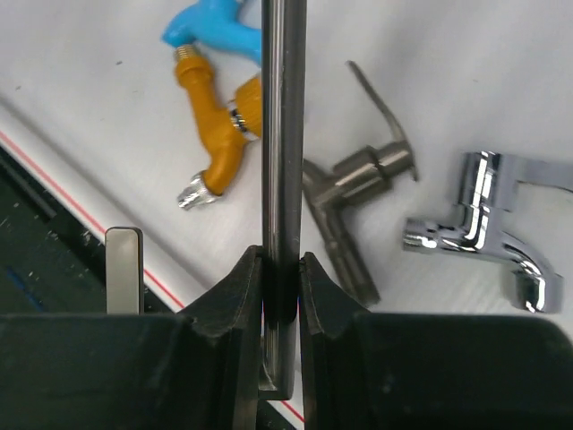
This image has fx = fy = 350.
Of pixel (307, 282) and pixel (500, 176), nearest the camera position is pixel (307, 282).
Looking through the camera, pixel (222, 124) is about 23 centimeters away.
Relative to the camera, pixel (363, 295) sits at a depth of 20 centimeters.
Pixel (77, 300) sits 29 centimeters from the camera.
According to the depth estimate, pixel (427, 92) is 21 centimeters from the camera.
